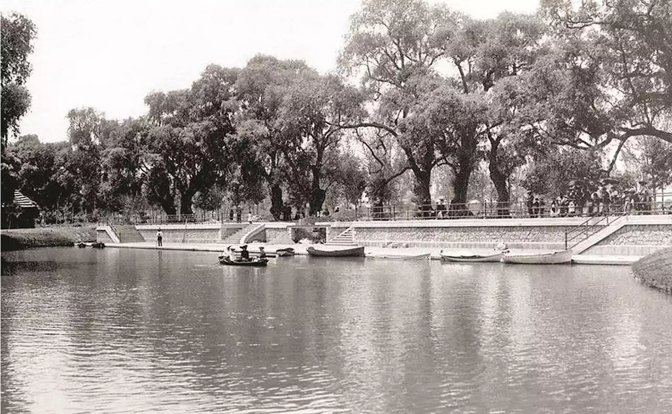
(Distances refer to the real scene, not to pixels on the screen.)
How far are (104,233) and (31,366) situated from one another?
6118cm

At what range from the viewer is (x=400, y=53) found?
4578cm

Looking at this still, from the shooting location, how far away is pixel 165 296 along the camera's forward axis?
22.6 metres

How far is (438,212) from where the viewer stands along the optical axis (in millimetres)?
44156

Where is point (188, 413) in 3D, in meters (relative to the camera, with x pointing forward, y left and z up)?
(9.23, 2.07, -2.90)

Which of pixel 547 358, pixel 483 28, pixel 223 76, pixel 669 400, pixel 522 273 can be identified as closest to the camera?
pixel 669 400

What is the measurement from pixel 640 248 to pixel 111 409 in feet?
91.0

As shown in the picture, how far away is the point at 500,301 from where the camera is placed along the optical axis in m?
20.0

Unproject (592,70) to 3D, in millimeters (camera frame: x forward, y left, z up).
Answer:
(32875, -12810, 6805)

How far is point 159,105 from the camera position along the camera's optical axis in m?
64.2

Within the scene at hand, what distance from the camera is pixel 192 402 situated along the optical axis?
9.80m

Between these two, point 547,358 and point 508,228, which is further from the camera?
point 508,228

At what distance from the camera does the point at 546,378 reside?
36.2 ft

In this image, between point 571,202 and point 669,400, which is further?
point 571,202

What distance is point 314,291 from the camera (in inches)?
911

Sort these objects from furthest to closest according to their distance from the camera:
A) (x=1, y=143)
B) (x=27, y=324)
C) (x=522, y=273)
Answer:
(x=1, y=143), (x=522, y=273), (x=27, y=324)

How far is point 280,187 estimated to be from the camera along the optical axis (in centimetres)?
5975

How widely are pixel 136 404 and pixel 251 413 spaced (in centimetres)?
181

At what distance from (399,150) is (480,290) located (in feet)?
111

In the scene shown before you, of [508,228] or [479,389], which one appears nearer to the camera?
[479,389]

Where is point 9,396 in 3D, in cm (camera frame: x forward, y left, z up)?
(1024, 509, -295)

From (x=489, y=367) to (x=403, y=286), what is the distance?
501 inches

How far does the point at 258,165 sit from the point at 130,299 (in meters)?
36.9
